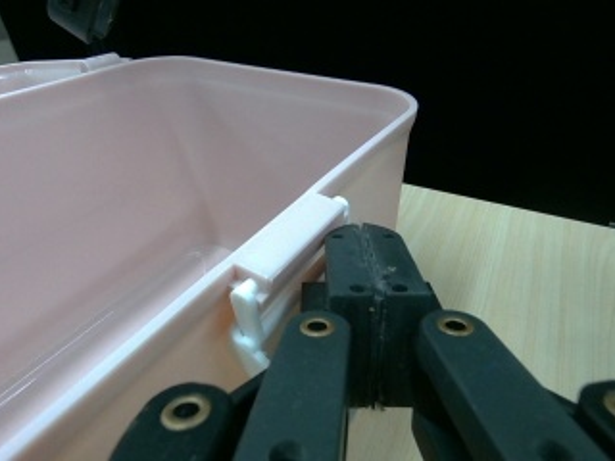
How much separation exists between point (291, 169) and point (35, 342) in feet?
0.55

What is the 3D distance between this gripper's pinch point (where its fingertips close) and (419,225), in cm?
21.9

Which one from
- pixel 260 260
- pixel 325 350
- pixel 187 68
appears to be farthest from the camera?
pixel 187 68

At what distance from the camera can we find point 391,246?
0.307 ft

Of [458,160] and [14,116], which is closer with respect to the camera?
[14,116]

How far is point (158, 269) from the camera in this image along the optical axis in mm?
280

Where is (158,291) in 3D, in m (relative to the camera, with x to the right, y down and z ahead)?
(-0.094, 0.038, 0.268)

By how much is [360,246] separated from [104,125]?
0.20 meters

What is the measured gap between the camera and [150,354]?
70 mm

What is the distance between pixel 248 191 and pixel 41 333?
139 mm

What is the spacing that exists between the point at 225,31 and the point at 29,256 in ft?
2.56

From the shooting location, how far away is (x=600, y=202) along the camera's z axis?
620 millimetres

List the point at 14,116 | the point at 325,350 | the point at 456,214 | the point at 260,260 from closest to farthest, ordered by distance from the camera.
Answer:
the point at 325,350 < the point at 260,260 < the point at 14,116 < the point at 456,214

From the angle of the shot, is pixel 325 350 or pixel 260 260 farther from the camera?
pixel 260 260

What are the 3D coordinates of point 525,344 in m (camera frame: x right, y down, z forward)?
(0.121, 0.063, 0.225)

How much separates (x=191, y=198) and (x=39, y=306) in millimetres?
108

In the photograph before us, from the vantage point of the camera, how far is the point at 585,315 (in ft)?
0.79

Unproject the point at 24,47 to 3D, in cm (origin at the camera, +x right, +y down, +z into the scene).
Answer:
(-72.8, -47.3, 109.9)

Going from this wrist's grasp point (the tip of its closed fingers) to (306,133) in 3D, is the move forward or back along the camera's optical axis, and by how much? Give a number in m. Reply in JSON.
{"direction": "forward", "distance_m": 0.112}

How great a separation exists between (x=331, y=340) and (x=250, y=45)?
2.886ft

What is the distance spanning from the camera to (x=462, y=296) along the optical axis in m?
0.26

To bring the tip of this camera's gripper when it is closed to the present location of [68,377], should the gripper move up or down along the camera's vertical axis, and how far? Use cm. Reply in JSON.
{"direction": "down", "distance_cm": 6.8}

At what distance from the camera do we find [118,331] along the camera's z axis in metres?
0.24

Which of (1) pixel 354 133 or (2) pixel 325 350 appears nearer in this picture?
(2) pixel 325 350

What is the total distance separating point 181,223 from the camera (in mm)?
288

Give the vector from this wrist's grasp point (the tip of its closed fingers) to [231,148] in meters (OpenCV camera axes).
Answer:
(-0.061, -0.058, 0.148)

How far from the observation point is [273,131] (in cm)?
23.7
